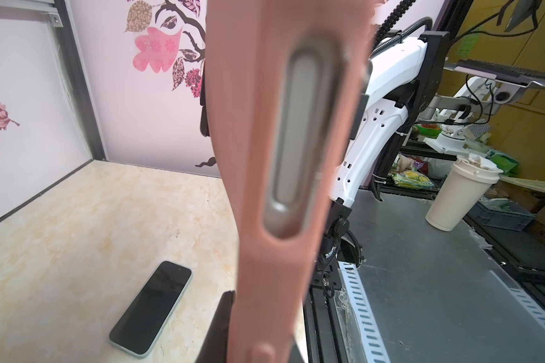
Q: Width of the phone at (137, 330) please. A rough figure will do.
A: 7 cm.
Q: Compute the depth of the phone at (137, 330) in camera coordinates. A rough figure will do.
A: 34 cm.
